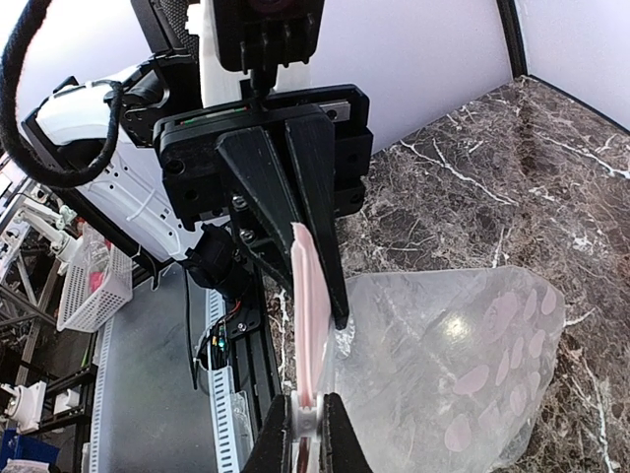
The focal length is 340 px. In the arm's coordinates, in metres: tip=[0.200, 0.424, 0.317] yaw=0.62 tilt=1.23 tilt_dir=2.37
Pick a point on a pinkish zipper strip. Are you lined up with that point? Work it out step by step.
Pinkish zipper strip: at (311, 315)
Where the gripper would land if lowered straight down: (307, 408)
Gap right in the picture ≈ 0.009 m
Gap up in the picture ≈ 0.024 m
Picture right, in the arm's axes = (cos(yaw), sin(yaw)) = (cos(0.62), sin(0.62)) = (0.814, 0.581)
Picture up, in the arm's axes = (-sin(yaw), cos(yaw)) = (-0.581, 0.814)
Move = gap right × picture right + gap up × picture up = 0.009 × (0.814, 0.581) + 0.024 × (-0.581, 0.814) = (-0.007, 0.025) m
New position = tip + move = (0.200, 0.424) + (-0.007, 0.025) = (0.193, 0.449) m
Length of the move = √((-0.007)² + 0.025²) = 0.026 m
Lined up (within 0.02 m)? 0.026 ≥ 0.02, so no
